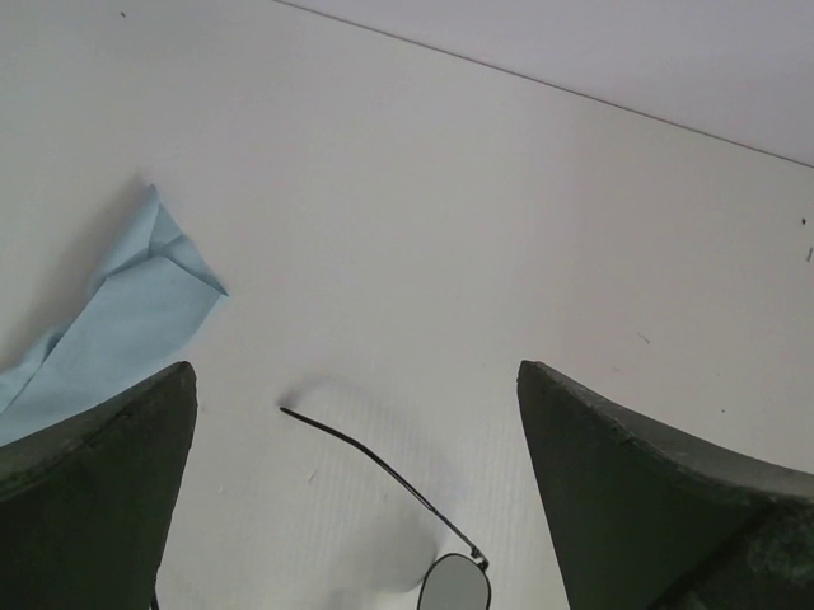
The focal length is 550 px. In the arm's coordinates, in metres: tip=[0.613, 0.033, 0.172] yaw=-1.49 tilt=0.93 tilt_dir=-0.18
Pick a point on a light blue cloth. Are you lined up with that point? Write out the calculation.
Light blue cloth: pixel (155, 286)
Going straight down, the gripper lands at: (263, 341)
Gap right in the image ≈ -0.055 m
Gap up in the image ≈ 0.029 m
Image right, in the arm's axes = (cos(yaw), sin(yaw)) = (cos(-1.49), sin(-1.49)) = (0.081, -0.997)
Image up, in the arm's axes = (-sin(yaw), cos(yaw)) = (0.997, 0.081)
Move = gap right * image right + gap up * image up = -0.055 * (0.081, -0.997) + 0.029 * (0.997, 0.081) = (0.024, 0.057) m
Goal = tip + move = (0.613, 0.033) + (0.024, 0.057) = (0.637, 0.090) m
Distance to move = sqrt(0.024^2 + 0.057^2) = 0.062 m
Lined up (within 0.02 m)? 0.062 >= 0.02, so no
